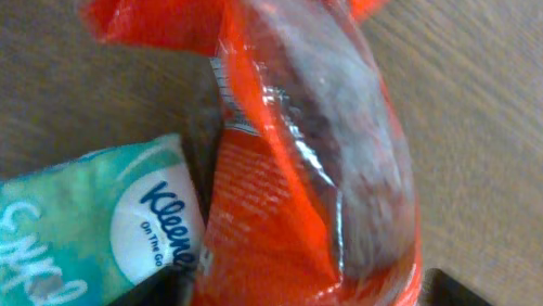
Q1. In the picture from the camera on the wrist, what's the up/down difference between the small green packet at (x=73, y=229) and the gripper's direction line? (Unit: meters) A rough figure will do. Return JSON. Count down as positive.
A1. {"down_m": -0.02}

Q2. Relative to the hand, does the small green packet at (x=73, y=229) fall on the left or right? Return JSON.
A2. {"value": "left"}

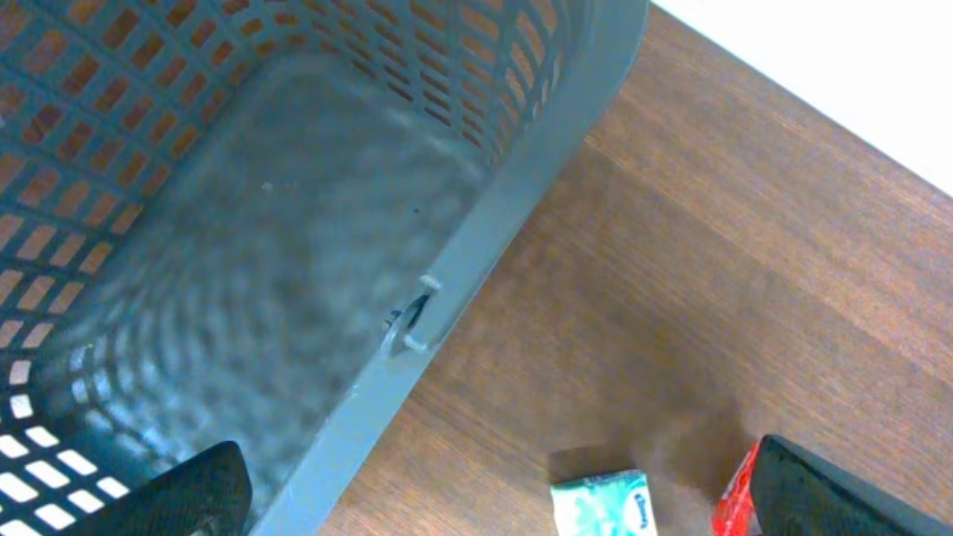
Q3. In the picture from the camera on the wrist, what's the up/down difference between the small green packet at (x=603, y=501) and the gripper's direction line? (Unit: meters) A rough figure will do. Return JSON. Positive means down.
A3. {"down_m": 0.25}

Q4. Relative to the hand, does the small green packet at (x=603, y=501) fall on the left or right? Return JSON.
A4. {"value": "right"}

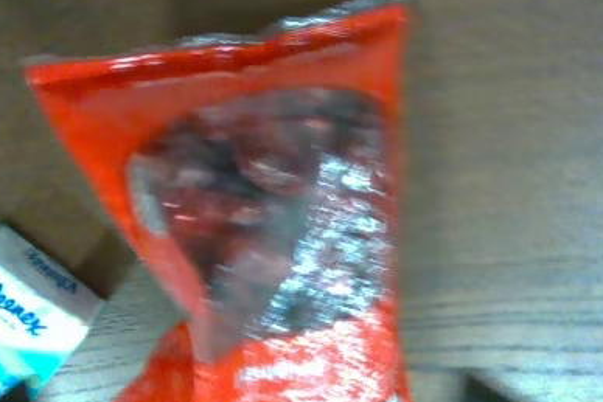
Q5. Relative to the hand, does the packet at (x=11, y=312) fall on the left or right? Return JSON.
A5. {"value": "left"}

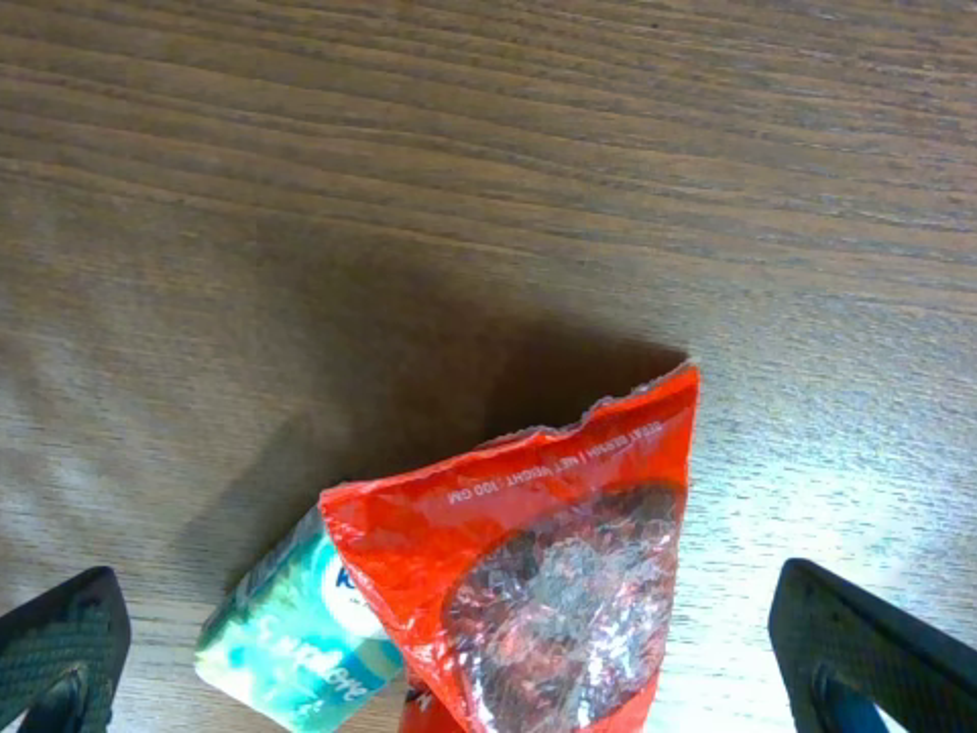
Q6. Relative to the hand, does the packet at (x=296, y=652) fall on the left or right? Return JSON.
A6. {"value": "left"}

